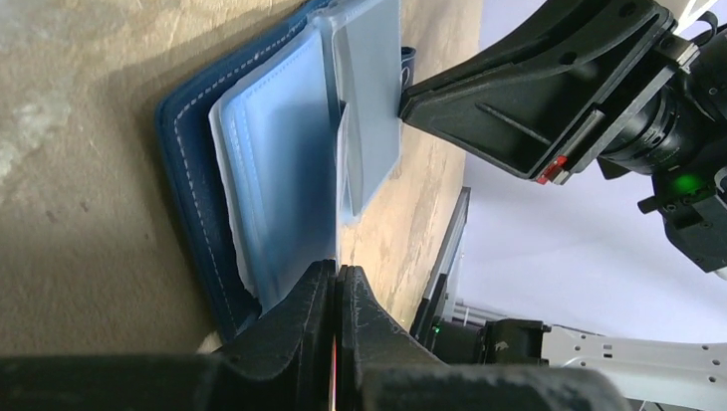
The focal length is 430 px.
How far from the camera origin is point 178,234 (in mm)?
110

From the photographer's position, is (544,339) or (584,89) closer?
(584,89)

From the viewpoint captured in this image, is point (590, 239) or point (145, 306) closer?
point (145, 306)

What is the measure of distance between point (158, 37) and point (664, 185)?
12.08 inches

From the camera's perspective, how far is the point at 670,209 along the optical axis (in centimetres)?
27.7

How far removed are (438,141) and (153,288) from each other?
355mm

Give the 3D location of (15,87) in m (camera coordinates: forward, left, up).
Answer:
(0.068, 0.056, 0.019)

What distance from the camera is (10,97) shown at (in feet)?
0.222

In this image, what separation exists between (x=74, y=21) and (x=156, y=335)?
7.5cm

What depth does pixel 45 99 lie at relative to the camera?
0.238 ft

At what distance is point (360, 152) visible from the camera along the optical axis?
0.189 meters

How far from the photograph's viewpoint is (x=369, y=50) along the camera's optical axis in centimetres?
17.7

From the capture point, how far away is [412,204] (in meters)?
0.373

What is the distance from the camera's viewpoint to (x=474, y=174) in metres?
0.734

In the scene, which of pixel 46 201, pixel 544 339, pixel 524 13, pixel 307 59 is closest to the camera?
pixel 46 201

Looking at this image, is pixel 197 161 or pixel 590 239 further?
pixel 590 239

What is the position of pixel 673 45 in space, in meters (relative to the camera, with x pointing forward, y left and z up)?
(0.203, -0.149, 0.077)

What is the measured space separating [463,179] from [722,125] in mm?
497

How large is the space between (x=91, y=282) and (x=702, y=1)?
28.2 cm

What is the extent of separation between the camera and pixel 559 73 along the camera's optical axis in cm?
20.9

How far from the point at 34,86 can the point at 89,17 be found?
0.054 feet

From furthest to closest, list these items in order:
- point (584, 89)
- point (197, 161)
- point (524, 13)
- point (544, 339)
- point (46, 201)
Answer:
point (524, 13), point (544, 339), point (584, 89), point (197, 161), point (46, 201)

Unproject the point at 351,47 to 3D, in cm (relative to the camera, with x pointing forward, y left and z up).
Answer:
(15.9, 0.5, 5.9)
